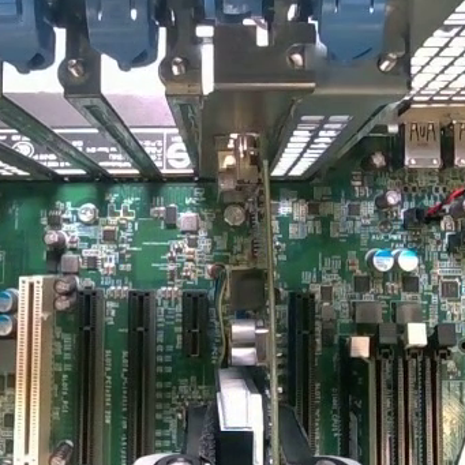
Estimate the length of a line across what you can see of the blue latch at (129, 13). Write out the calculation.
Physical span ≈ 1.2 cm
Opposite edges: (86, 18), (153, 11)
Span in pixels = √((153 − 86)² + (18 − 11)²) = 67 px
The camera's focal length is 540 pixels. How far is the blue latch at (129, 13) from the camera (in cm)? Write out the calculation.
Distance = focal length × physical span ÷ span in pixels = 540 × 1.2 ÷ 67 = 9.7 cm
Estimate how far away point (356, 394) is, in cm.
19.6
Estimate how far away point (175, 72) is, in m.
0.106
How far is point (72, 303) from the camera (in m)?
0.208
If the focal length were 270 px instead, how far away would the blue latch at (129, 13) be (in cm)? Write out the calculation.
Distance = focal length × physical span ÷ span in pixels = 270 × 1.2 ÷ 67 = 4.8 cm
